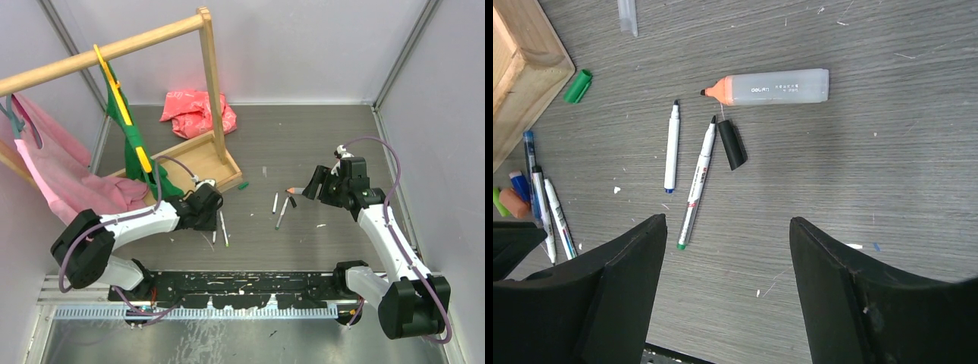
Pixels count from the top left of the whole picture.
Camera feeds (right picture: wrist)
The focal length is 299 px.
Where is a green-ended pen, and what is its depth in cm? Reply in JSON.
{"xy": [696, 186], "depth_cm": 27.3}
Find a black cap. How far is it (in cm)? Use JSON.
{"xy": [733, 145], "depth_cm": 24.9}
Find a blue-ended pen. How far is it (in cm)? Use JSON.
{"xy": [671, 148], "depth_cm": 27.6}
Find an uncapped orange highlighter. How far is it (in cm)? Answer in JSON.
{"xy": [774, 86], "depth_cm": 22.1}
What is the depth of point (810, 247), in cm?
11.0
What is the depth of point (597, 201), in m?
0.34
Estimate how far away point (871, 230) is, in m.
0.23
